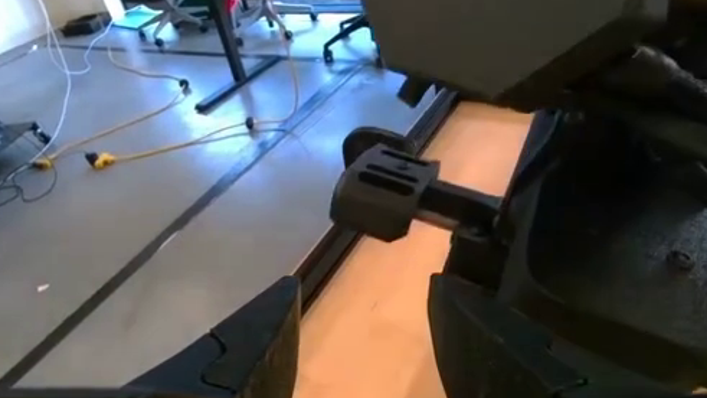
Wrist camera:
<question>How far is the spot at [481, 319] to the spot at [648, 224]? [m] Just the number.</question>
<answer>0.07</answer>
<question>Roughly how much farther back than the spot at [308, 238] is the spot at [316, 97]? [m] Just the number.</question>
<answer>0.98</answer>
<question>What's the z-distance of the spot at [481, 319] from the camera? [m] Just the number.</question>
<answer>0.09</answer>
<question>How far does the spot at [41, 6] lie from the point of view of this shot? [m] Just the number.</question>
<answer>4.25</answer>
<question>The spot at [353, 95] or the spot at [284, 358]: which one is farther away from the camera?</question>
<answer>spot at [353, 95]</answer>
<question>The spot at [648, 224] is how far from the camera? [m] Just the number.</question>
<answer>0.13</answer>
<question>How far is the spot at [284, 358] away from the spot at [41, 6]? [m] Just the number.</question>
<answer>5.43</answer>
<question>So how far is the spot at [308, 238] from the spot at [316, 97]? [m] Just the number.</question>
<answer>1.22</answer>
